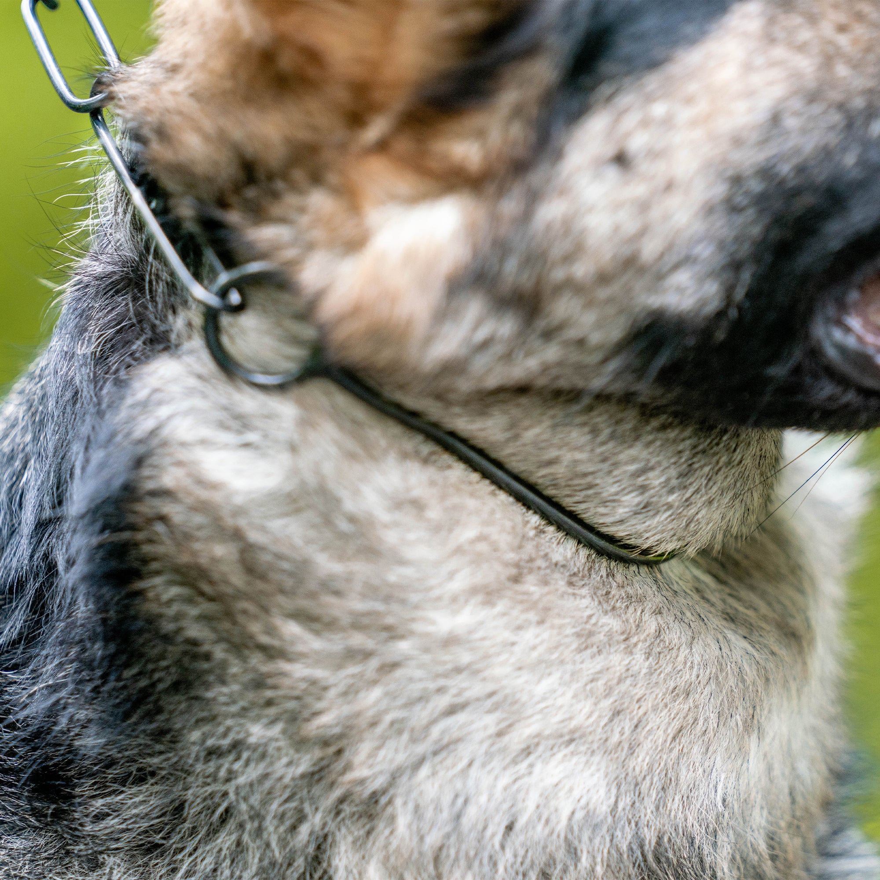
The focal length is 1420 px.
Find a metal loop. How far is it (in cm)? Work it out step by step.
Pixel: (253, 375)
Opposite edges: (205, 341), (320, 375)
Size in pixels = √((320 − 205)² + (375 − 341)²) = 120 px
Real size ≈ 3.3 cm
Distance from the camera = focal length × real size ÷ size in pixels = 1420 × 3.3 ÷ 120 = 39.0 cm
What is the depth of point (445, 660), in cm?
40.0
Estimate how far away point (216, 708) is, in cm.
40.9
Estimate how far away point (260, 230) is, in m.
0.377
